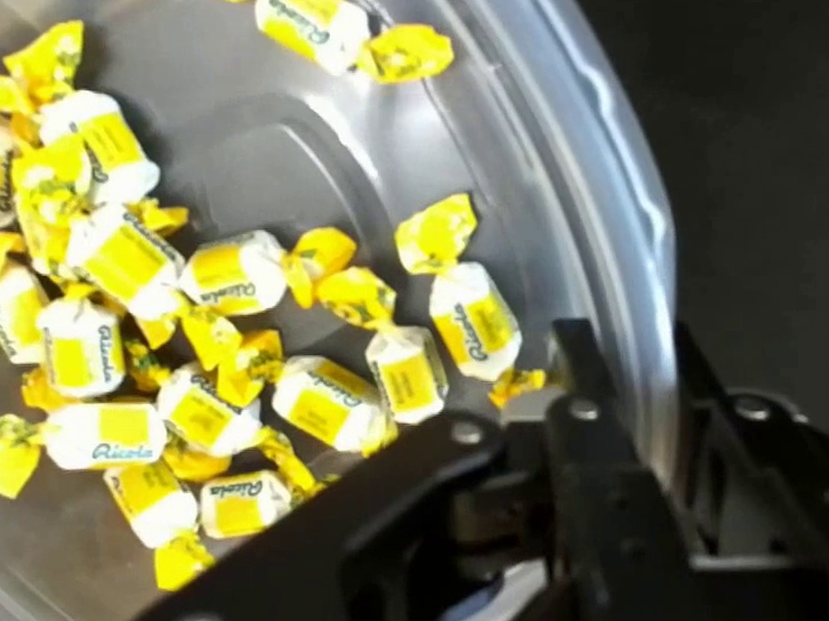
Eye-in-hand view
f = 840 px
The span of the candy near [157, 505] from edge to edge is 0.6 inches.
